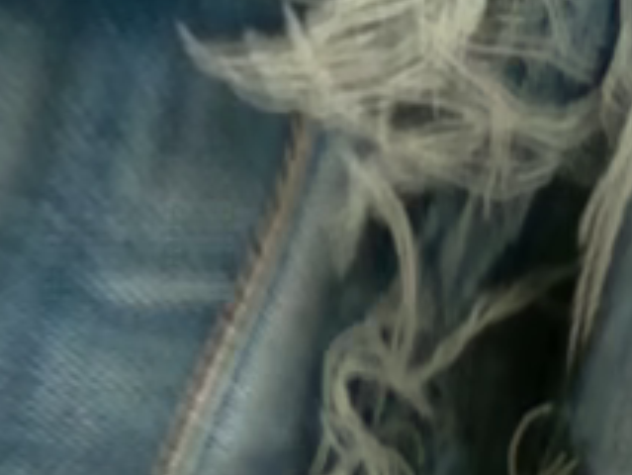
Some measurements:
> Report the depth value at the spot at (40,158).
11.8 cm
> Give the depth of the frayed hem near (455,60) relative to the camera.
11.2 cm
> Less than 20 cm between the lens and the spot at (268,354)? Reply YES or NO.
YES
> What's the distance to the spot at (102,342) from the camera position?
12.1 cm
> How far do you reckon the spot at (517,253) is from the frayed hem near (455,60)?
2.5 cm
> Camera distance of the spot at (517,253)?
11.8 cm
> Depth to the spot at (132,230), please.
11.8 cm
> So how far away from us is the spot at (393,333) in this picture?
11.9 cm
